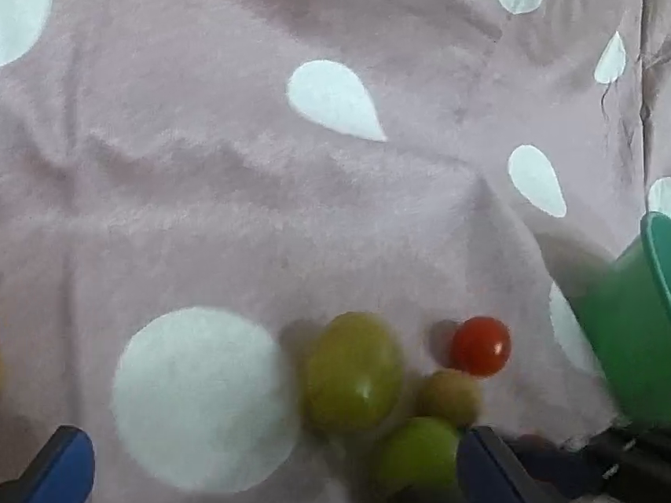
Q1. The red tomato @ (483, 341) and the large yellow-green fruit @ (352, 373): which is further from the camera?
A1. The red tomato

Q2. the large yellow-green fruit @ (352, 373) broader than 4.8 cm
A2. Nope

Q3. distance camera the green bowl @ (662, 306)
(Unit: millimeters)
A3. 168 mm

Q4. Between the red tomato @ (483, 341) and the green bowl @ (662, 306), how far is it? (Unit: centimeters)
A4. 9.1 cm

